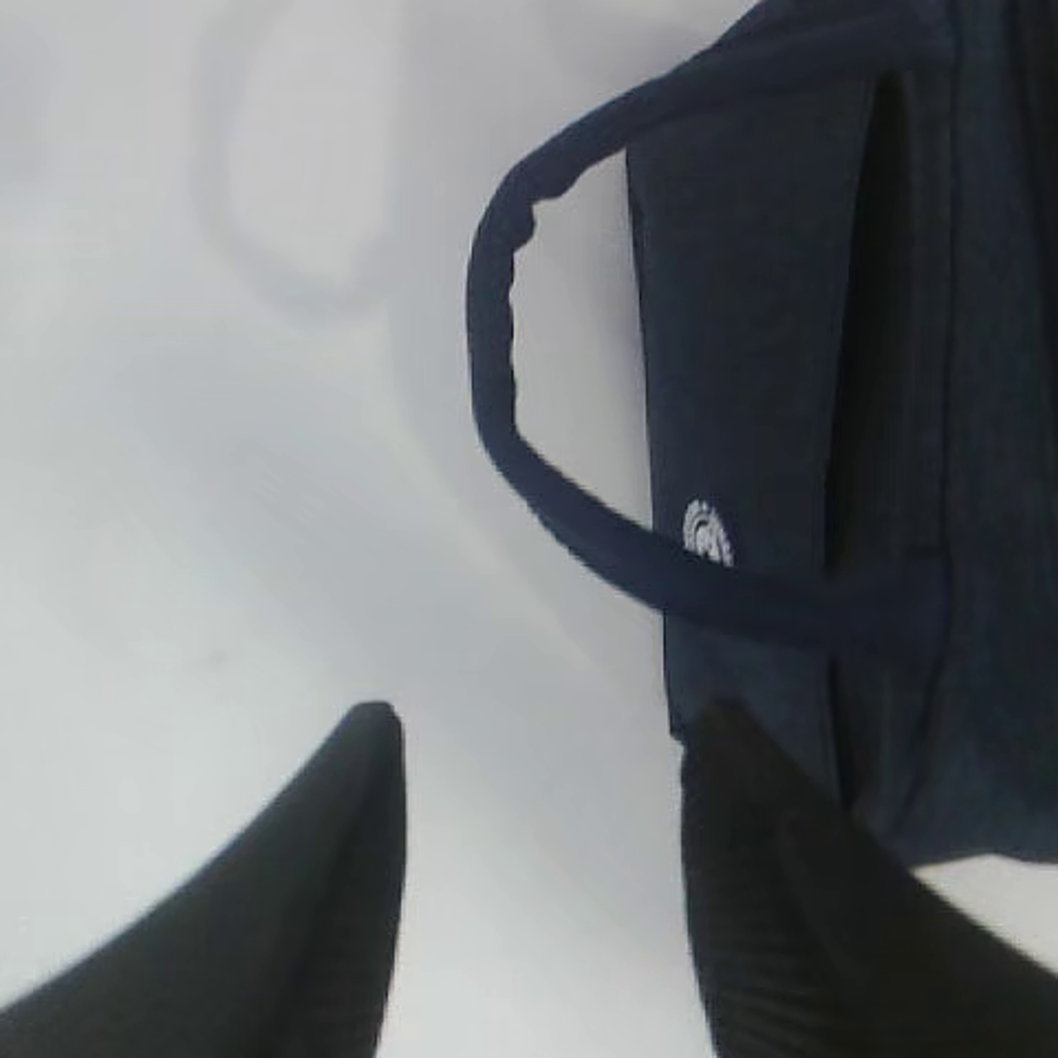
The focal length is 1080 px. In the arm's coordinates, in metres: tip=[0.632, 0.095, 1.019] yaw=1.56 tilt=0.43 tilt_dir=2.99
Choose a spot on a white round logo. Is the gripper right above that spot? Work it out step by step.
White round logo: pixel (710, 527)
Going straight down, the gripper lands at: (486, 626)
Gap right in the picture ≈ 0.060 m
Gap up in the picture ≈ 0.034 m
Picture right, in the arm's axes = (cos(yaw), sin(yaw)) = (cos(1.56), sin(1.56)) = (0.011, 1.000)
Picture up, in the arm's axes = (-sin(yaw), cos(yaw)) = (-1.000, 0.011)
Move = gap right × picture right + gap up × picture up = 0.060 × (0.011, 1.000) + 0.034 × (-1.000, 0.011) = (-0.033, 0.060) m
New position = tip + move = (0.632, 0.095) + (-0.033, 0.060) = (0.599, 0.155) m
Distance to move = √((-0.033)² + 0.060²) = 0.068 m
Lined up (within 0.02 m)? 0.068 ≥ 0.02, so no
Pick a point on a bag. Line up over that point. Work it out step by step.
Bag: pixel (931, 221)
Going straight down, the gripper lands at: (486, 626)
Gap right in the picture ≈ 0.080 m
Gap up in the picture ≈ 0.091 m
Picture right, in the arm's axes = (cos(yaw), sin(yaw)) = (cos(1.56), sin(1.56)) = (0.011, 1.000)
Picture up, in the arm's axes = (-sin(yaw), cos(yaw)) = (-1.000, 0.011)
Move = gap right × picture right + gap up × picture up = 0.080 × (0.011, 1.000) + 0.091 × (-1.000, 0.011) = (-0.090, 0.081) m
New position = tip + move = (0.632, 0.095) + (-0.090, 0.081) = (0.542, 0.176) m
Distance to move = √((-0.090)² + 0.081²) = 0.121 m
Lined up already (within 0.02 m)? 0.121 ≥ 0.02, so no
